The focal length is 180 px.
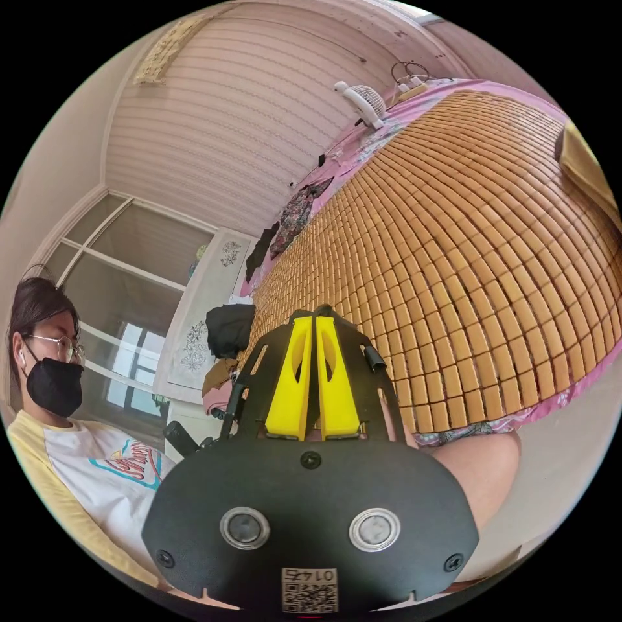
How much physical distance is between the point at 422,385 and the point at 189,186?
2374 mm

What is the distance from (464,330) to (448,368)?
0.173ft

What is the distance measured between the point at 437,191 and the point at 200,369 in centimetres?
154.2

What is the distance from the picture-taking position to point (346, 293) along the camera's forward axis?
0.403 m

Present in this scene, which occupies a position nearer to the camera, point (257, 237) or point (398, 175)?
point (398, 175)

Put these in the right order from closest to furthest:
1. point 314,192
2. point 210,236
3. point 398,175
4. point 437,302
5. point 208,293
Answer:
point 437,302
point 398,175
point 314,192
point 208,293
point 210,236

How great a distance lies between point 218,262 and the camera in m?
1.629

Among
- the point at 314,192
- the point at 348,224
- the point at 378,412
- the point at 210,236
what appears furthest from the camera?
the point at 210,236

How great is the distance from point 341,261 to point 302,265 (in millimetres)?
242

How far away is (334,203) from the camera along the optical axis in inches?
24.97

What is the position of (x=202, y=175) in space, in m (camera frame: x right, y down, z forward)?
(-1.113, -1.425, 1.312)

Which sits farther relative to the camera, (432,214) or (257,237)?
(257,237)

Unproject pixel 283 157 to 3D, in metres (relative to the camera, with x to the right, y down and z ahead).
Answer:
(-0.260, -1.449, 1.275)

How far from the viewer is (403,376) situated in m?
0.235

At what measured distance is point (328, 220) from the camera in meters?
0.620

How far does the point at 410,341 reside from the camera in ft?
0.798

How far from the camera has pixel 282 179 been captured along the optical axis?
1.459 metres

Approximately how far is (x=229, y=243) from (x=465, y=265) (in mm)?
2085

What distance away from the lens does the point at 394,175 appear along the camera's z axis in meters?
0.378

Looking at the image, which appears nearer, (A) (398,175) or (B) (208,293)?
(A) (398,175)

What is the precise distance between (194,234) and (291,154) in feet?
4.727

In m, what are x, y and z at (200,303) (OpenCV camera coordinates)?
(-0.949, -0.108, 1.377)

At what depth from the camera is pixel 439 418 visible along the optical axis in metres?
0.171
